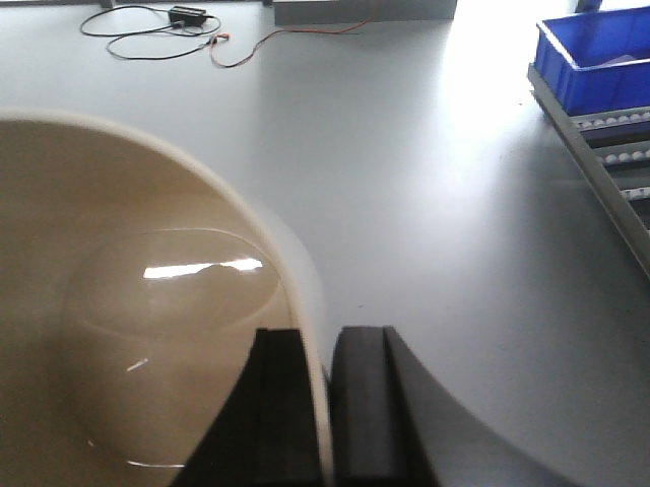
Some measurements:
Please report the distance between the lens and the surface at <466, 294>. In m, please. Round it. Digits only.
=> 1.35
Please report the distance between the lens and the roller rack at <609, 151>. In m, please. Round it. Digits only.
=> 1.54
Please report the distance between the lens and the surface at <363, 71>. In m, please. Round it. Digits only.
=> 2.20
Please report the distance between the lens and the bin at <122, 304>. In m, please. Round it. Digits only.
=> 0.17
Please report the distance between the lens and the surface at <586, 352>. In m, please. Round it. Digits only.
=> 1.21
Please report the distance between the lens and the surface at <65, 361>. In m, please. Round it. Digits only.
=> 0.17
